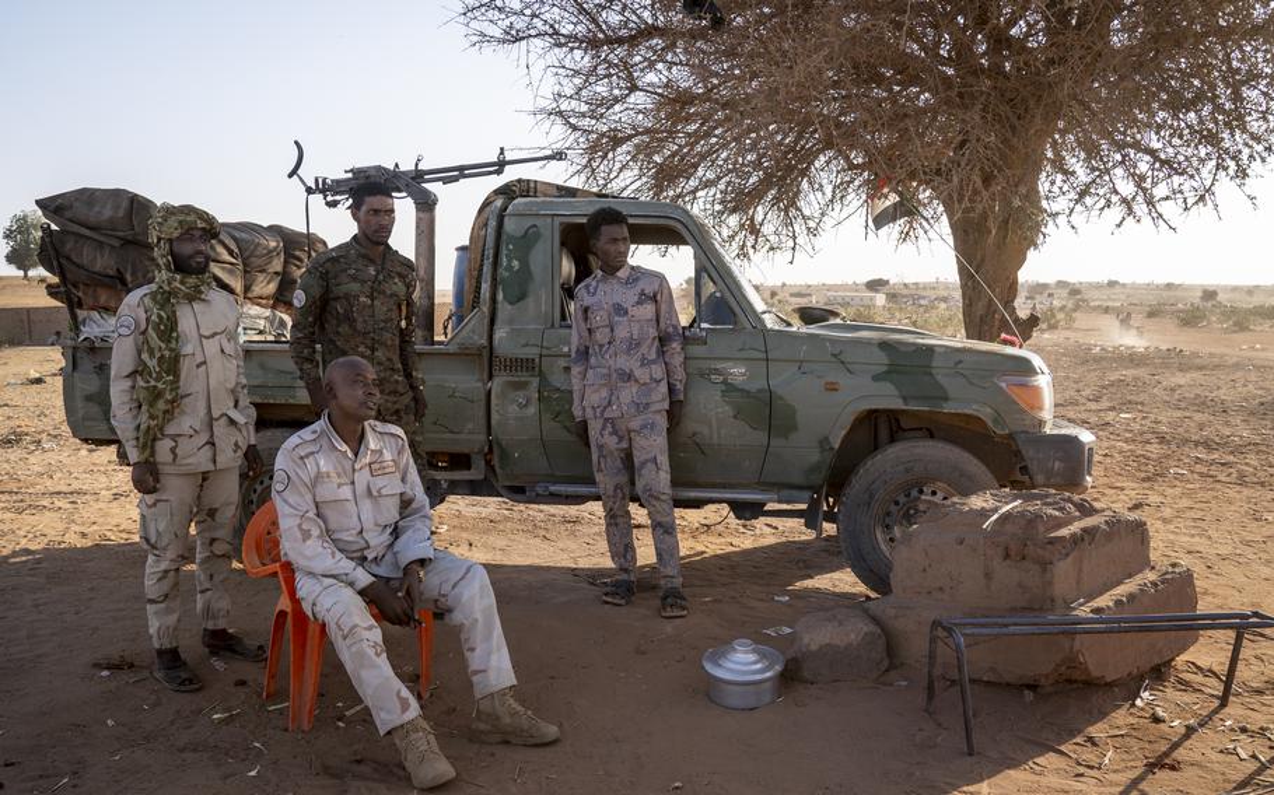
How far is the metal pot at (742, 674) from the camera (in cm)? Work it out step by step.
Endpoints: (701, 663), (784, 663)
Physical size ~ 32.4 cm
Size in pixels = 784 - 701 = 83 px
Focal length ~ 960 px
Depth = focal length * physical size / size in pixels = 960 * 32.4 / 83 = 374.7 cm
